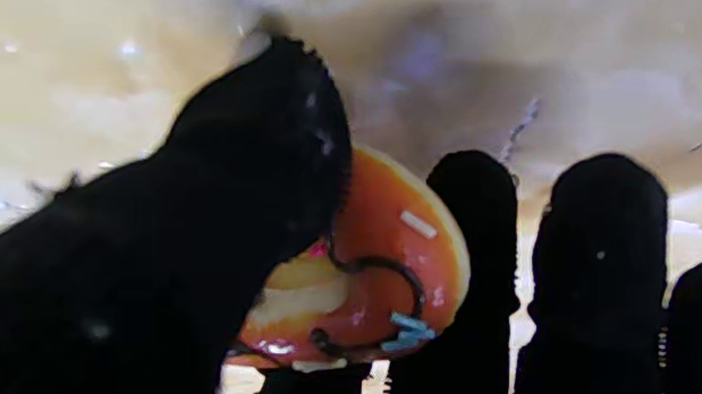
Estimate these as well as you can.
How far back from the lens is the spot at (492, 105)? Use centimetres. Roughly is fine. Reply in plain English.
The z-distance from the camera to the spot at (492, 105) is 11 cm.
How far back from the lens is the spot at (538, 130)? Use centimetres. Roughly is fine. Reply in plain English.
The z-distance from the camera to the spot at (538, 130) is 11 cm.
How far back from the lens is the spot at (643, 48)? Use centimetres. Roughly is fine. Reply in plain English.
The z-distance from the camera to the spot at (643, 48) is 10 cm.
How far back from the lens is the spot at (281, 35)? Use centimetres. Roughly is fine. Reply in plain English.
The z-distance from the camera to the spot at (281, 35) is 9 cm.
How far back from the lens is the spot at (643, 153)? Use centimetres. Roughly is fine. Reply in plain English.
The z-distance from the camera to the spot at (643, 153) is 12 cm.
